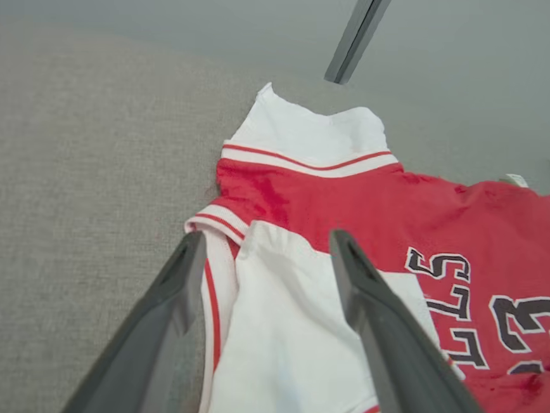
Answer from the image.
The distance from the camera to the point at 15,288 is 6.0 inches.
The distance from the camera to the jersey at 378,228 is 9.2 inches.
The distance from the camera to the point at 117,20 is 22.9 inches.
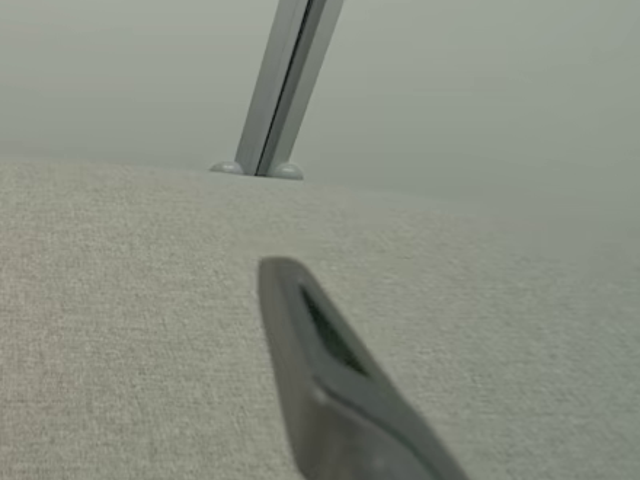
The distance from the camera to the point at 595,371 is 14.4 inches.
The distance from the camera to the point at 536,0 is 31.4 inches.
The distance from the camera to the point at 390,437 is 3.0 inches.
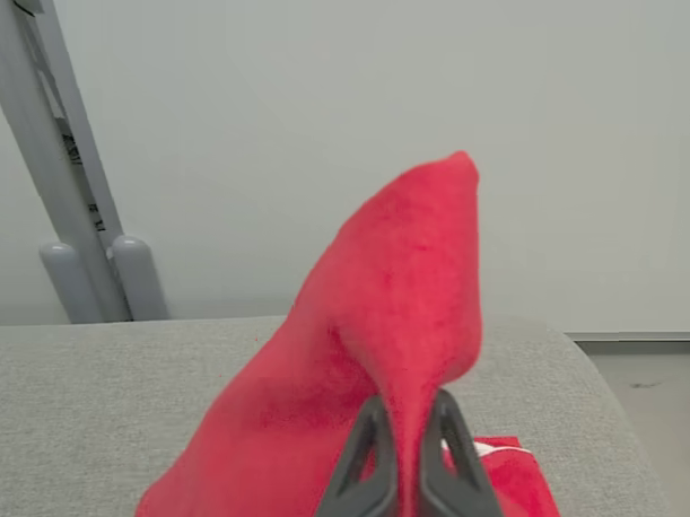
The distance from the camera to the point at 219,38 is 21.2 inches.
The distance from the camera to the point at 120,459 is 11.9 inches.
The distance from the camera to the point at 619,238 is 27.4 inches.
